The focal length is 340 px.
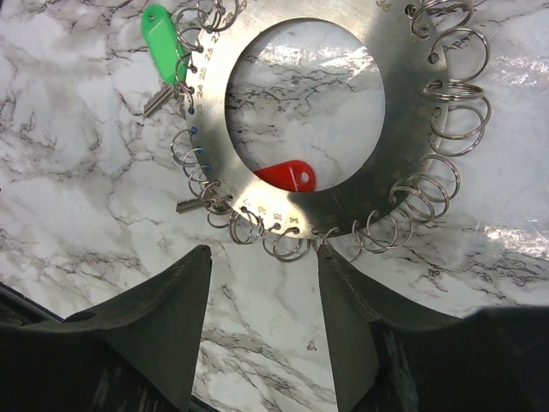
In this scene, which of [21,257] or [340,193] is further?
[21,257]

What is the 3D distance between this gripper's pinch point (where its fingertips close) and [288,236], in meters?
0.059

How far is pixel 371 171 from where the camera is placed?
0.169 m

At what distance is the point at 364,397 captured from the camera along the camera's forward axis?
73 mm

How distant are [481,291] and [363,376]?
12.5 cm

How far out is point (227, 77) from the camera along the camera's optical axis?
18.4 centimetres

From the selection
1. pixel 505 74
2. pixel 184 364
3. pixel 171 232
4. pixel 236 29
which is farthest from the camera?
pixel 171 232

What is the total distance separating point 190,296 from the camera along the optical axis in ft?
0.371

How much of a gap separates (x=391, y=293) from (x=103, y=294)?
0.991ft

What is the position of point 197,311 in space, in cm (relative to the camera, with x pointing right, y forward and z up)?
(-2.9, 12.3, -3.8)

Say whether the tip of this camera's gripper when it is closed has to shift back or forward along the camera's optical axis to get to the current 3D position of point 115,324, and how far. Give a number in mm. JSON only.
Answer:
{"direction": "back", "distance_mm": 83}

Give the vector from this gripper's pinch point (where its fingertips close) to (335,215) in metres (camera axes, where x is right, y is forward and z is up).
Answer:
(0.038, 0.034, 0.016)

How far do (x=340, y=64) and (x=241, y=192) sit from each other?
0.288ft

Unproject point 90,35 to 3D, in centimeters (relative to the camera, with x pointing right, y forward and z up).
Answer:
(-12.9, 23.0, 11.9)

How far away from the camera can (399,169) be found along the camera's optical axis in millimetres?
164

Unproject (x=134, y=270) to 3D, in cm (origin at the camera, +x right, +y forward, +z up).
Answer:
(-12.0, 28.3, -5.3)

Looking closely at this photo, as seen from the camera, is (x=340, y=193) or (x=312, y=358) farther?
(x=312, y=358)

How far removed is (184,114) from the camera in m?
0.214

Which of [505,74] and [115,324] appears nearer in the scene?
[115,324]

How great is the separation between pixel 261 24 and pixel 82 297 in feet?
1.002

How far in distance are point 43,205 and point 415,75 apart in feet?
1.094

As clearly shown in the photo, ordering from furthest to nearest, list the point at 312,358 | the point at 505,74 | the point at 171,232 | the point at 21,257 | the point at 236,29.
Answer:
the point at 21,257
the point at 171,232
the point at 312,358
the point at 236,29
the point at 505,74

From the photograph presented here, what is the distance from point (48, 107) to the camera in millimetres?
272

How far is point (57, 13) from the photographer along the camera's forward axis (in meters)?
0.238

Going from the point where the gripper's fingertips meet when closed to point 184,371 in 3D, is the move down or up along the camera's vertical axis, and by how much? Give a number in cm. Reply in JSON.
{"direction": "down", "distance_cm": 3.2}

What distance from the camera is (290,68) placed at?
0.176 metres

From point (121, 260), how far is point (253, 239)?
0.138m
